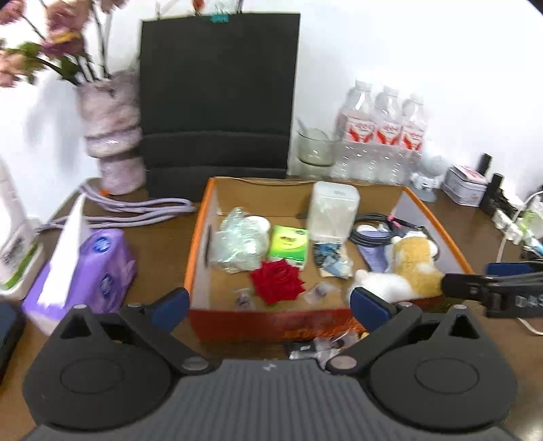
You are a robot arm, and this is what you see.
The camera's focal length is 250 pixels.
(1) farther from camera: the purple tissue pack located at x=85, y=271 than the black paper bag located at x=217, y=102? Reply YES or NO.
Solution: NO
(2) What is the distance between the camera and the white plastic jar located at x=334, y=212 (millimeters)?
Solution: 337 mm
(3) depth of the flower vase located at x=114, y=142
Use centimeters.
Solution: 36.9 cm
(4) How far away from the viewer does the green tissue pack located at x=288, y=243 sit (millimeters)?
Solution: 336 mm
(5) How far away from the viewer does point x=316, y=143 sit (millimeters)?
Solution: 475 mm
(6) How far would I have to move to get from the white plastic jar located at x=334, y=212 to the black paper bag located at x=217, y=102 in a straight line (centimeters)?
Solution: 24.0 cm
